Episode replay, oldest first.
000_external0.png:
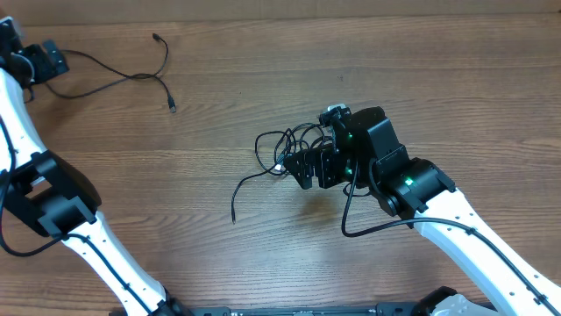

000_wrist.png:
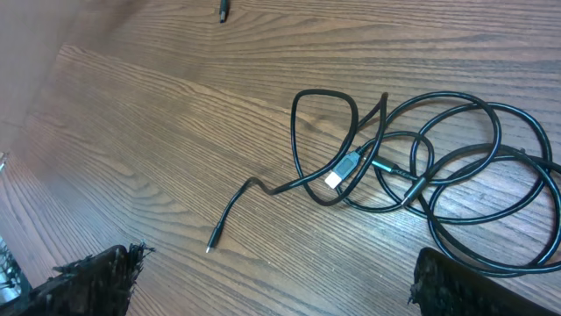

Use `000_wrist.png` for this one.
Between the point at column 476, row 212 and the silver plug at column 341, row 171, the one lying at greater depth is the silver plug at column 341, row 171.
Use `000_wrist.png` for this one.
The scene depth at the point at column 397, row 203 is 25.2 centimetres.
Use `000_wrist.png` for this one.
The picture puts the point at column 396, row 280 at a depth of 24.0 centimetres.
